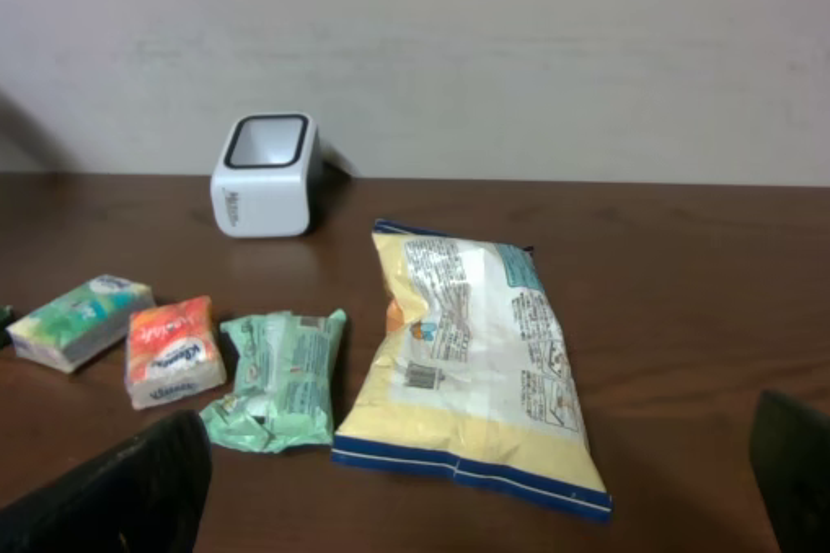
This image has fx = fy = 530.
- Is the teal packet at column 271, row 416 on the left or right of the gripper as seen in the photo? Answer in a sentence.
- For alignment with the teal packet at column 271, row 416, the direction of travel is left.
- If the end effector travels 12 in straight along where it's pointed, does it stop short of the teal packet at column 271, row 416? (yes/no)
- no
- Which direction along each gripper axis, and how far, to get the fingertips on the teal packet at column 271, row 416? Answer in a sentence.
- Measured from the fingertips in the tool frame, the teal packet at column 271, row 416 lies 4.1 in to the left, 4.7 in down and 5.7 in forward.
